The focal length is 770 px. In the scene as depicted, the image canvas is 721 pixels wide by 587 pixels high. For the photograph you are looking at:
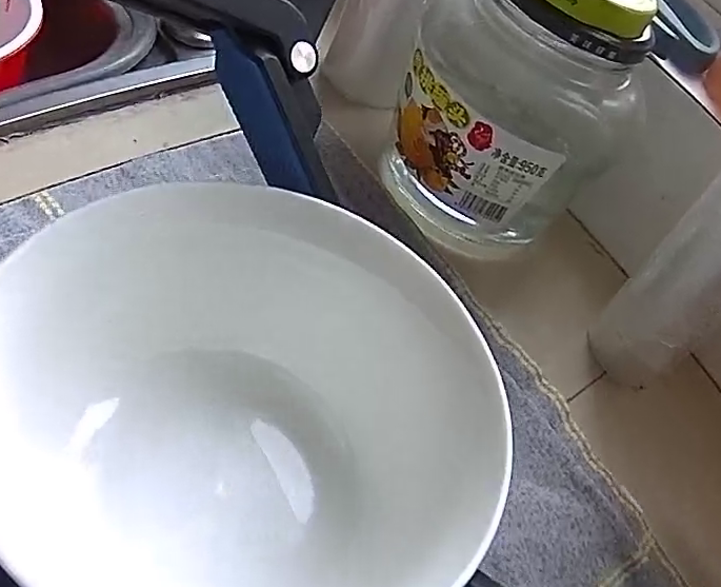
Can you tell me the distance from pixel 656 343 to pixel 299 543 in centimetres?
26.0

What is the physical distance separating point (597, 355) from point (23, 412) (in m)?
0.308

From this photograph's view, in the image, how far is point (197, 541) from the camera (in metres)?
0.147

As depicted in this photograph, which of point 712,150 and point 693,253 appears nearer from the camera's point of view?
point 693,253

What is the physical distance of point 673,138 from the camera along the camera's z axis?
38.6cm

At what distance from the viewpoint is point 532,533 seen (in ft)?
0.987

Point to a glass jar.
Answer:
(520, 108)

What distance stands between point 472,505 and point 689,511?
26.2 centimetres

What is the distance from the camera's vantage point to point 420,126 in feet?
1.197

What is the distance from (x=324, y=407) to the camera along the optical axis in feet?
0.554

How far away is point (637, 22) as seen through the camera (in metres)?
0.309

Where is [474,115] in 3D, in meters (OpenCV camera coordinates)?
(0.051, -0.077, 0.335)

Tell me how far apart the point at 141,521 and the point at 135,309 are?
4.4 centimetres

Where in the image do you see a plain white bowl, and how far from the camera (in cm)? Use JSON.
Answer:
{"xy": [225, 434], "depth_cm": 16.3}

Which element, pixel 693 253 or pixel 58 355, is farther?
pixel 693 253

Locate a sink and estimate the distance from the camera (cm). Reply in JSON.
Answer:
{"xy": [46, 44], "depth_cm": 40.1}

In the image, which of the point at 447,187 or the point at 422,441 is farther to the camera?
the point at 447,187

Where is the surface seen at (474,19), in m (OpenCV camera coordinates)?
(0.053, -0.122, 0.334)

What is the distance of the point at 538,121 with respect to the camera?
0.330m

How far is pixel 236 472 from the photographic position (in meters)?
0.160
